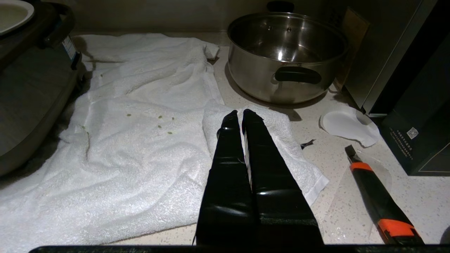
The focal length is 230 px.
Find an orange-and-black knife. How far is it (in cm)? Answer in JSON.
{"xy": [379, 203], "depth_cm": 31.1}
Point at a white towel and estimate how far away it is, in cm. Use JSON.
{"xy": [140, 147], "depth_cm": 37.9}
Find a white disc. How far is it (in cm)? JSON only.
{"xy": [348, 124], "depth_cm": 43.6}
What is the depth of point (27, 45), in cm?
32.2
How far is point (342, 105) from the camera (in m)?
0.472
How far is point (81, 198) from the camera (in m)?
0.312
